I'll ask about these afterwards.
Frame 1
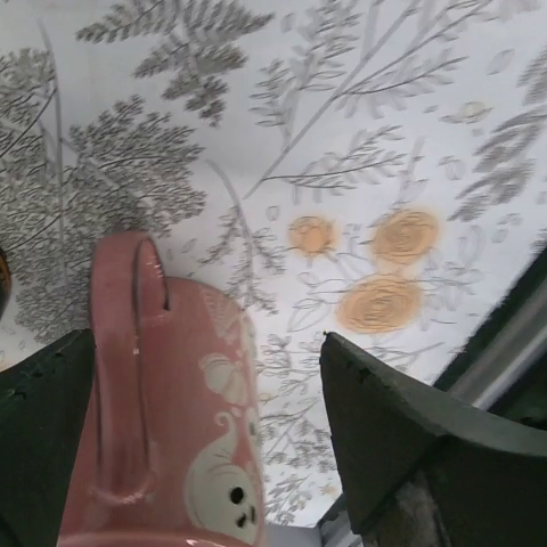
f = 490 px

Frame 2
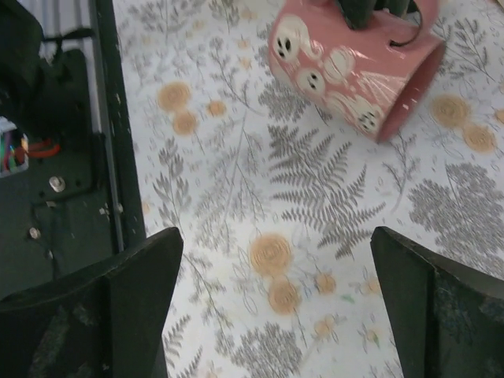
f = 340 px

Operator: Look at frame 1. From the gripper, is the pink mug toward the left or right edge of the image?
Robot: Left
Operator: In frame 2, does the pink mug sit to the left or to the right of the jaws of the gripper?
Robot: Right
